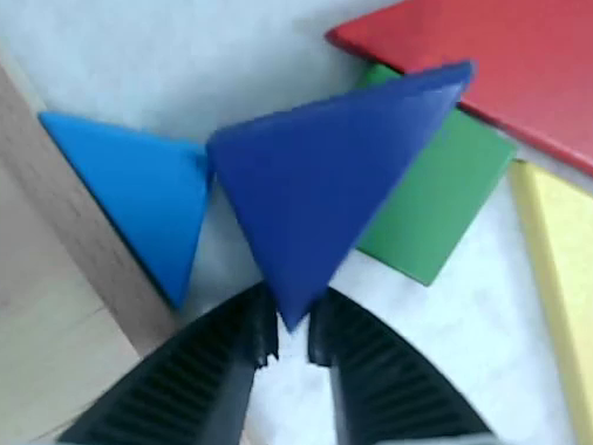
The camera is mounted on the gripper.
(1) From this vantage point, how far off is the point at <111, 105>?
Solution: 4.2 in
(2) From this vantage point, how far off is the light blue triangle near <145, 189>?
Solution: 4.3 in
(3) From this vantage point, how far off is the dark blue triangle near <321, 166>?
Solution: 3.8 in
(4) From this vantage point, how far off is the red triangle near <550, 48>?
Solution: 4.2 in
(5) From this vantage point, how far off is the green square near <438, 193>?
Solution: 4.4 in
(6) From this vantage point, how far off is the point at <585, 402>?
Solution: 5.0 in
